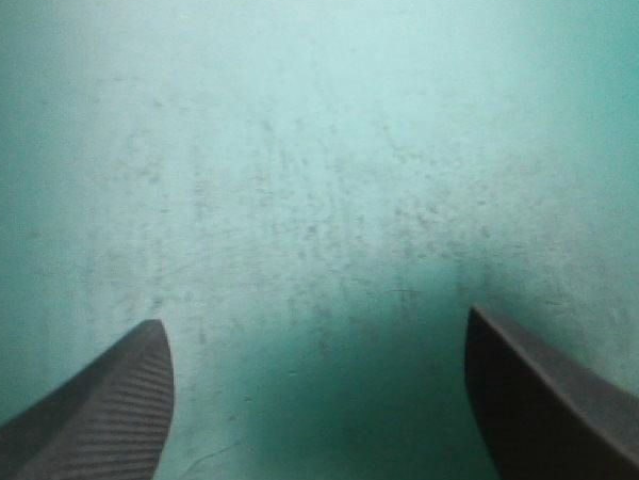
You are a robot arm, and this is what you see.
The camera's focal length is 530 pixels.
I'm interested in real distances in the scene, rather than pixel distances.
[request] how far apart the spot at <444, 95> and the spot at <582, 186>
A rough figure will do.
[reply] Approximately 13cm.
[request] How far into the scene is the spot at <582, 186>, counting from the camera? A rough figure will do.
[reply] Depth: 44cm.
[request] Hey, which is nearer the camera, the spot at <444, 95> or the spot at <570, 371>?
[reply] I'd say the spot at <570, 371>.
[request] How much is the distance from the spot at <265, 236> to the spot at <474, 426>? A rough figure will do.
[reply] About 19cm.
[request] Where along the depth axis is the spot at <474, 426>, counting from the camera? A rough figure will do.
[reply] Roughly 36cm from the viewpoint.
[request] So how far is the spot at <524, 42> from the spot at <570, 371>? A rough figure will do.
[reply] Roughly 46cm.
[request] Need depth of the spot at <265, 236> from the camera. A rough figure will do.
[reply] Maybe 34cm.
